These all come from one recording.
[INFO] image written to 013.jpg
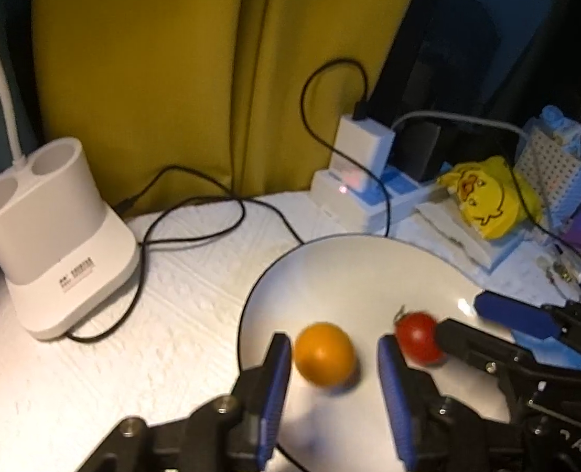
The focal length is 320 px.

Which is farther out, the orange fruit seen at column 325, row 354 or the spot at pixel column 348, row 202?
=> the spot at pixel column 348, row 202
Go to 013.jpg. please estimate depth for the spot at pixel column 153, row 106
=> about 19.8 cm
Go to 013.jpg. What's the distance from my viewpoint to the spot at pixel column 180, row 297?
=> about 20.0 cm
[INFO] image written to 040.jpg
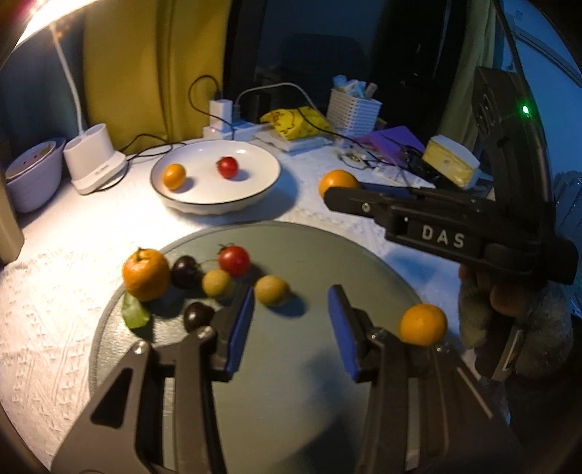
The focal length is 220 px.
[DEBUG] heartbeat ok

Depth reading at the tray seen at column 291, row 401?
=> about 12.5 cm
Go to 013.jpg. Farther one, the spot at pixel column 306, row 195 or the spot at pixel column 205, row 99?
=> the spot at pixel column 306, row 195
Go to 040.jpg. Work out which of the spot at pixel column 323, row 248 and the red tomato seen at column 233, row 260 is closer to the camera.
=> the red tomato seen at column 233, row 260
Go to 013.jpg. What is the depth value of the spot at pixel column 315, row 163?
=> about 29.2 cm
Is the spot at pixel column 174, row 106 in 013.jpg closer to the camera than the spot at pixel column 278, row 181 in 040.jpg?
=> yes
